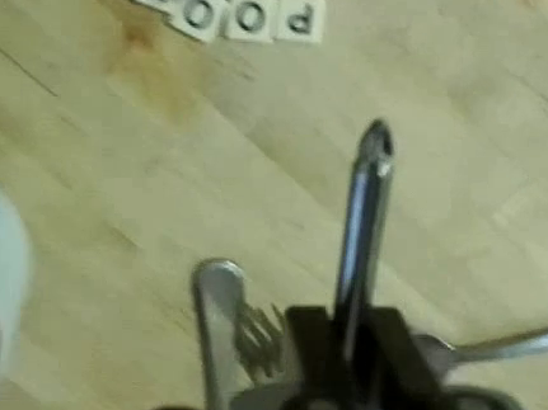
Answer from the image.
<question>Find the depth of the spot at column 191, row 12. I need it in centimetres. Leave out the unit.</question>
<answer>38.1</answer>
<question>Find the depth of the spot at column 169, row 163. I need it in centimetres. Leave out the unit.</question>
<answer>40.5</answer>
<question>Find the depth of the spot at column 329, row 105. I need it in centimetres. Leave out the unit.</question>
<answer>40.3</answer>
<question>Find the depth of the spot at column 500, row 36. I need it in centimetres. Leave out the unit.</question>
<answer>40.0</answer>
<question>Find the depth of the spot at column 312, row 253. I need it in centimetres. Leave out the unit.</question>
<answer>42.4</answer>
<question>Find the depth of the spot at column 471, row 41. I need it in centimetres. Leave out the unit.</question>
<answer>39.9</answer>
